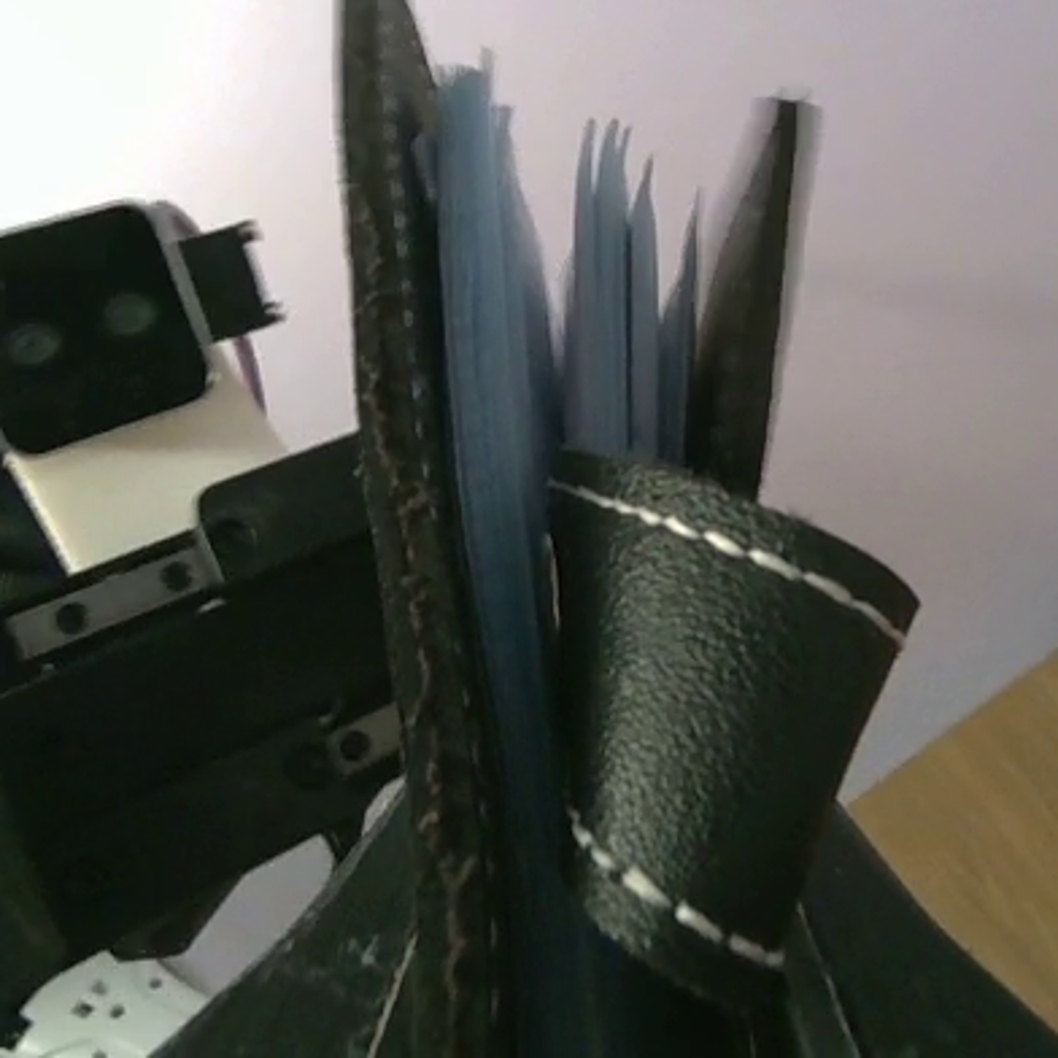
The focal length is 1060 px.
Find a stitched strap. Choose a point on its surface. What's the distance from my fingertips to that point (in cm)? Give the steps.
Where the fingertips would meet: pixel (608, 777), depth ≈ 9.6 cm
Stitched strap: pixel (727, 638), depth ≈ 6.3 cm
Ahead = object depth - fingertip depth = 6.3 - 9.6 = -3.3 cm
Right of the fingertips ≈ 0.7 cm
Down from the fingertips ≈ -2.0 cm
Distance = √(ahead² + right² + down²) = √((-3.3)² + 0.7² + (-2.0)²) = 3.9 cm
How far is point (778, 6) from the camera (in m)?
0.647
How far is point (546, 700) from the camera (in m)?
0.069
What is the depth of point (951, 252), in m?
0.686
